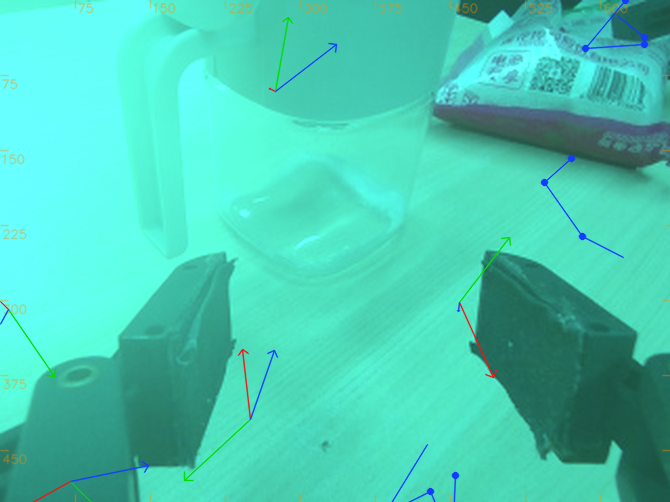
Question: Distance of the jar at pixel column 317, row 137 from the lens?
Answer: ~5.7 inches.

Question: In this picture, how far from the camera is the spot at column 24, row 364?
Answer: ~5.6 inches.

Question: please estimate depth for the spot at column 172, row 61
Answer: ~4.5 inches.

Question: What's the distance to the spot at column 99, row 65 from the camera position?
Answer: ~12.6 inches.

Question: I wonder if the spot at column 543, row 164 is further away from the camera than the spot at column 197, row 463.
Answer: Yes.

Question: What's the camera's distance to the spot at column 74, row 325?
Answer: ~6.1 inches.

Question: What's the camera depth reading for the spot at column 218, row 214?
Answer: ~8.2 inches.

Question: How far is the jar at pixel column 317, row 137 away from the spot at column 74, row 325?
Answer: ~4.2 inches.

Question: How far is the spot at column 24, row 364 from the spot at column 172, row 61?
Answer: ~4.2 inches.

